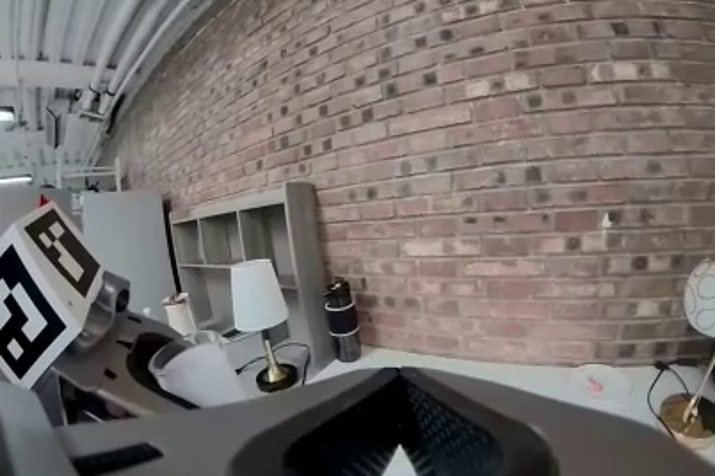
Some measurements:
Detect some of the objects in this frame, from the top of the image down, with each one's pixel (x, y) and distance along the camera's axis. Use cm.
grey cubby shelf: [278, 226]; 96.1 cm
black cap: [338, 293]; 77.7 cm
white table lamp: [258, 299]; 66.1 cm
black bottle: [340, 308]; 77.0 cm
white plate: [593, 382]; 53.0 cm

